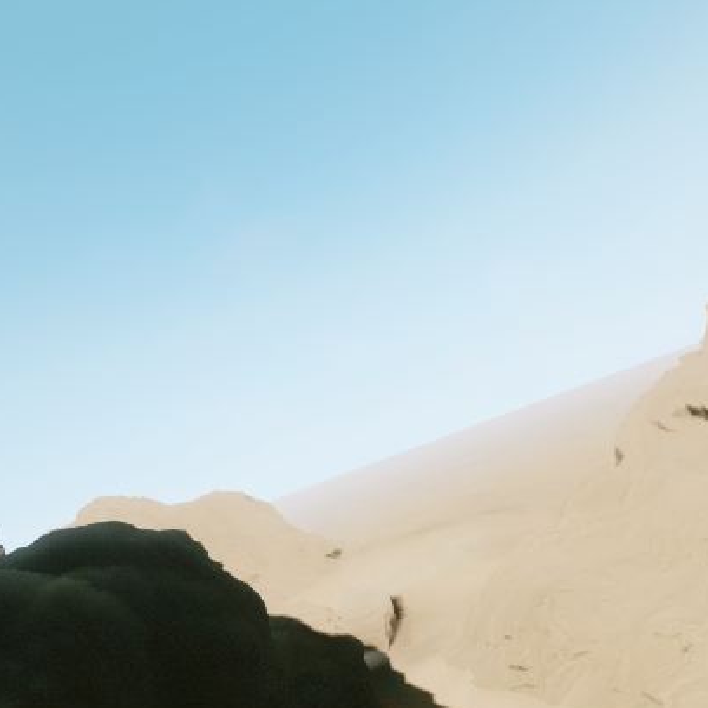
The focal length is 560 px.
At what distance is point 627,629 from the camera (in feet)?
136

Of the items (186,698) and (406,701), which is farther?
(406,701)

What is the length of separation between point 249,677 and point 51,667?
12070 millimetres

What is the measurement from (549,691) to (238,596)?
2749cm

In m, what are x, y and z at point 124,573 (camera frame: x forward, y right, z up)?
(33.48, -14.55, -14.06)

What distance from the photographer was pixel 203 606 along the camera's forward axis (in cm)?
3374

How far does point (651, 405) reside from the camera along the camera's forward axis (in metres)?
65.2

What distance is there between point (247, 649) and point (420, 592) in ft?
149

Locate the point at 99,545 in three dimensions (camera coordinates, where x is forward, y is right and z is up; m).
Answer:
(36.39, -17.37, -13.30)

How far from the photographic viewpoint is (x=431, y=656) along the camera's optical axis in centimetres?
5463

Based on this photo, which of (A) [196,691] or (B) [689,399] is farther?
(B) [689,399]

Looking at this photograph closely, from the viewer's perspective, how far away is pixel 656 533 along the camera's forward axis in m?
45.4

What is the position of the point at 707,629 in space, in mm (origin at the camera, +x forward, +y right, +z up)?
(38527, 26018, -20426)

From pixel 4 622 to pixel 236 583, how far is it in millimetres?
16613

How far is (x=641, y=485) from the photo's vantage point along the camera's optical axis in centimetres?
4985

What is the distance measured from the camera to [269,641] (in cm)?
3544

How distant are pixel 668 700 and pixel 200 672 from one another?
33.8 m

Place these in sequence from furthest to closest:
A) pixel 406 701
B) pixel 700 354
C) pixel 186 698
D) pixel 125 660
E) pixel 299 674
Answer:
pixel 700 354
pixel 406 701
pixel 299 674
pixel 186 698
pixel 125 660

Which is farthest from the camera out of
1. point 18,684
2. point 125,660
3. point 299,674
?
point 299,674

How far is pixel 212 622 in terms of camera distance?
32.4 metres

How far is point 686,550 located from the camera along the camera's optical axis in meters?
43.9

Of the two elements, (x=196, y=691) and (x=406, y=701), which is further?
(x=406, y=701)

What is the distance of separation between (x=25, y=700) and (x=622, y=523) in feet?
152
